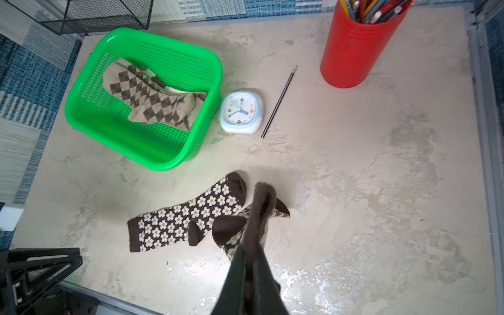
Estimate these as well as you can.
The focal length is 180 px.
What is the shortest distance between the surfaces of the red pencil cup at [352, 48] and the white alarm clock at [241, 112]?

147 mm.

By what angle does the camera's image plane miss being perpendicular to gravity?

17 degrees.

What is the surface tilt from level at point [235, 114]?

2 degrees.

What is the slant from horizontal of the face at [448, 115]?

0 degrees.

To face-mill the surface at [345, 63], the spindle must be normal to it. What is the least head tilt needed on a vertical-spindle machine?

88 degrees.

